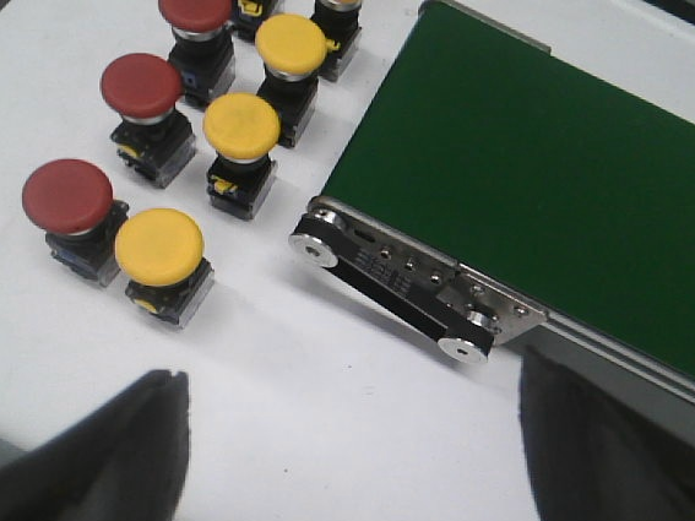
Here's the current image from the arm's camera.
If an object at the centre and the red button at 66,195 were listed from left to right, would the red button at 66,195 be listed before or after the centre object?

before

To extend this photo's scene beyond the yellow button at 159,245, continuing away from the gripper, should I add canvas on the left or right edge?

left

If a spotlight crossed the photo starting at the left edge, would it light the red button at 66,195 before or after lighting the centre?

before

